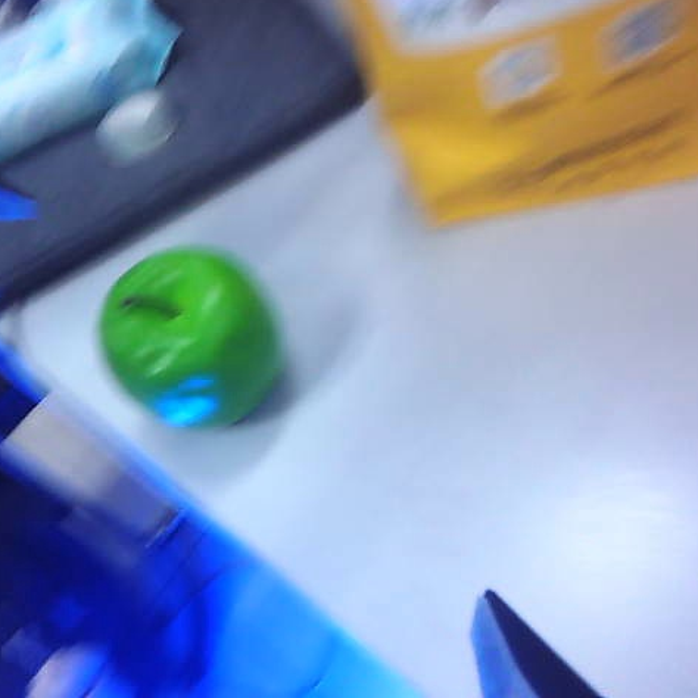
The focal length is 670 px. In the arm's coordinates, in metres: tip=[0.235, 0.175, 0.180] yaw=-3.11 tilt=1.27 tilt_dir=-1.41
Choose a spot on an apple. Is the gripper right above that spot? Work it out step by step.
Apple: at (190, 337)
Spot straight below the gripper: below the picture
Offset right in the picture ≈ -0.072 m
Offset up in the picture ≈ 0.141 m
Picture right, in the arm's axes = (cos(yaw), sin(yaw)) = (cos(-3.11), sin(-3.11)) = (-1.000, -0.032)
Picture up, in the arm's axes = (-sin(yaw), cos(yaw)) = (0.032, -1.000)
Move = offset right × picture right + offset up × picture up = -0.072 × (-1.000, -0.032) + 0.141 × (0.032, -1.000) = (0.077, -0.139) m
New position = tip + move = (0.235, 0.175) + (0.077, -0.139) = (0.312, 0.036) m
Length of the move = √(0.077² + (-0.139)²) = 0.159 m
Lined up (within 0.02 m)? 0.159 ≥ 0.02, so no
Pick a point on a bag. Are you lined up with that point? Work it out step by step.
Bag: at (552, 94)
Spot straight below the gripper: below the picture
Offset right in the picture ≈ 0.082 m
Offset up in the picture ≈ 0.199 m
Picture right, in the arm's axes = (cos(yaw), sin(yaw)) = (cos(-3.11), sin(-3.11)) = (-1.000, -0.032)
Picture up, in the arm's axes = (-sin(yaw), cos(yaw)) = (0.032, -1.000)
Move = offset right × picture right + offset up × picture up = 0.082 × (-1.000, -0.032) + 0.199 × (0.032, -1.000) = (-0.076, -0.202) m
New position = tip + move = (0.235, 0.175) + (-0.076, -0.202) = (0.159, -0.027) m
Length of the move = √((-0.076)² + (-0.202)²) = 0.216 m
Lined up (within 0.02 m)? 0.216 ≥ 0.02, so no
